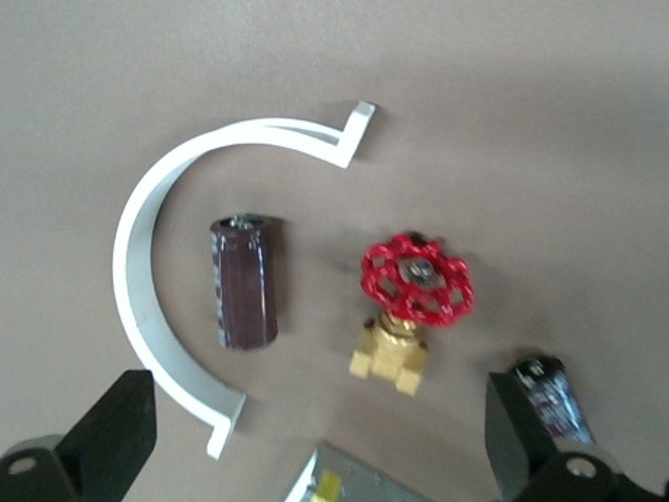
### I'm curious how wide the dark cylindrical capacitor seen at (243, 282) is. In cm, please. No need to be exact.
3 cm

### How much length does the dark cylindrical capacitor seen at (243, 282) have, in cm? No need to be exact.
7 cm

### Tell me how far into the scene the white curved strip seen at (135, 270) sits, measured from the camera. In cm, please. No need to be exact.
29 cm

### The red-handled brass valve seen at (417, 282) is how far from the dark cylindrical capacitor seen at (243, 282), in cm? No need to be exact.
8 cm

